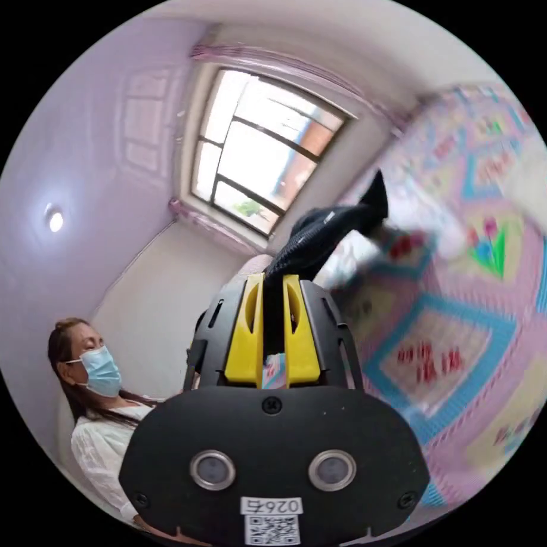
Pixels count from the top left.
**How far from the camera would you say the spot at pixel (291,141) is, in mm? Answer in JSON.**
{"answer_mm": 1742}

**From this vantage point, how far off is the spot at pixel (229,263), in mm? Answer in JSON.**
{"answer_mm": 3135}

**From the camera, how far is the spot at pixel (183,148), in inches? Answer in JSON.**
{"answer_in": 78.2}

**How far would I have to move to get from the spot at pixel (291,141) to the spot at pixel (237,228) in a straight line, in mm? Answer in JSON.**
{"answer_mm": 1718}

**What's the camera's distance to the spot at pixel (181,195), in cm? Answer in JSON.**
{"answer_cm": 273.4}

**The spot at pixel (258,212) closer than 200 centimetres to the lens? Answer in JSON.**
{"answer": false}

